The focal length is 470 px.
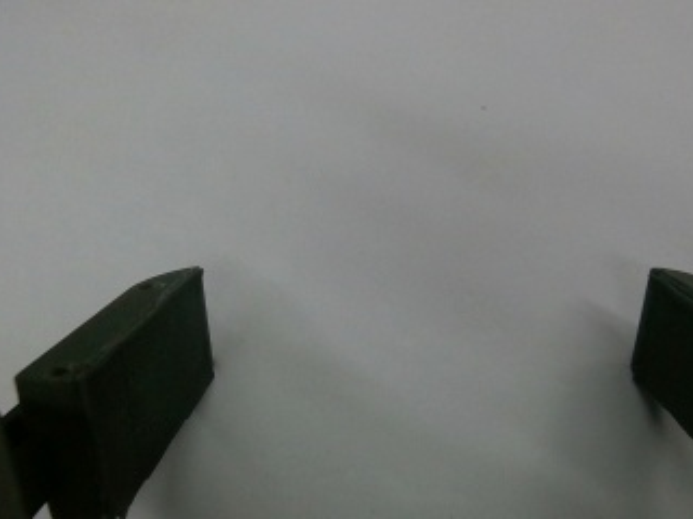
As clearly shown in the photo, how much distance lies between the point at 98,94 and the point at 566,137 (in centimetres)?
13.5

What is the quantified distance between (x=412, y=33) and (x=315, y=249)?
3.28 inches

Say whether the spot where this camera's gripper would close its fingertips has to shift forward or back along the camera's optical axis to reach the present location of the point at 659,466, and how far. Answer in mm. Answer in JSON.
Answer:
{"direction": "back", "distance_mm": 26}

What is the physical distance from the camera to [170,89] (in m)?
0.14

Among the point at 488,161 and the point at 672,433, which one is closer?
the point at 672,433

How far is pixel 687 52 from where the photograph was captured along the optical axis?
13.5 cm

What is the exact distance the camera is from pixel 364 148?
0.417 feet

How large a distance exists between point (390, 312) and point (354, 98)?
6.7 cm

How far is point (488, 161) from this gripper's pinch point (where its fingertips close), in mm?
42

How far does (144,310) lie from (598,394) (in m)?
0.09

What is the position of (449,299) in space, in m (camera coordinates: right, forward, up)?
(0.023, 0.104, -0.009)

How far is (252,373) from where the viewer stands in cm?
9.9

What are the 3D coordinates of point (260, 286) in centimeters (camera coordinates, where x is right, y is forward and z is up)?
(-1.9, 10.9, -0.6)

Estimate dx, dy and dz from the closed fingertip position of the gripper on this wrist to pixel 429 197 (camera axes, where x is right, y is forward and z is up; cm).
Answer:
(0.4, 0.7, 2.4)

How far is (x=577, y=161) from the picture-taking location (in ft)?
0.40

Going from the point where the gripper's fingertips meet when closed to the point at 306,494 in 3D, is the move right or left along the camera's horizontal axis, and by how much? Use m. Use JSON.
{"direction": "left", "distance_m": 0.025}

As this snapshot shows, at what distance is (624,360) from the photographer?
8.7cm

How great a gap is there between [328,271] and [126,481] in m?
0.06

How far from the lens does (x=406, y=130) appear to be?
0.13 metres

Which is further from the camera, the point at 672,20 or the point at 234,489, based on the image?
the point at 672,20

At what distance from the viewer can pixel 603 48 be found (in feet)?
0.46

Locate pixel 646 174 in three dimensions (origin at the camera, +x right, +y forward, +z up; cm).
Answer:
(7.8, 11.7, 2.2)

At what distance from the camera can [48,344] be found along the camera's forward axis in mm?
105

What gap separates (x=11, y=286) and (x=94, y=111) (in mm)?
56

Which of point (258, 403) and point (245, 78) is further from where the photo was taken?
point (245, 78)
